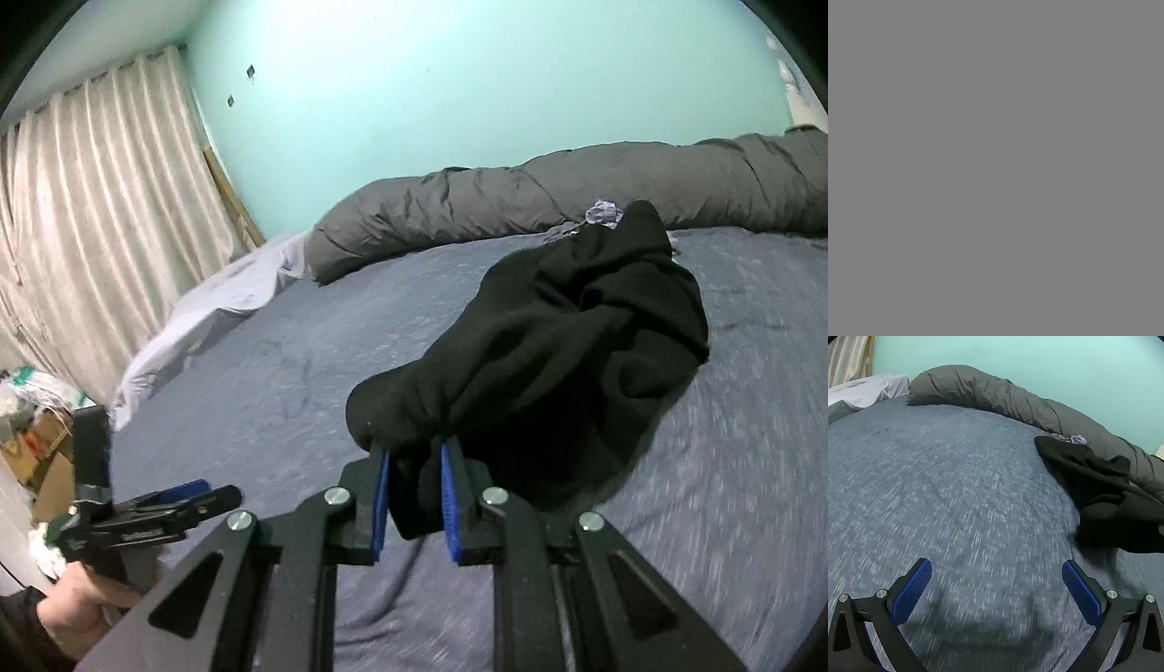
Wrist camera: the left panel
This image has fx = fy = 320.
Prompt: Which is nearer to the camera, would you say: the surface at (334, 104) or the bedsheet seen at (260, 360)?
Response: the bedsheet seen at (260, 360)

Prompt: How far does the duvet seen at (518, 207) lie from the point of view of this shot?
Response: ~25.2 inches

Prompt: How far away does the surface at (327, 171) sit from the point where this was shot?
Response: ~47.4 inches

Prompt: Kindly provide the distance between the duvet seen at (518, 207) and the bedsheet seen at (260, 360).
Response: ~26.8 inches

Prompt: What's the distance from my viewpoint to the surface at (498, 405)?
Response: ~4.7 inches

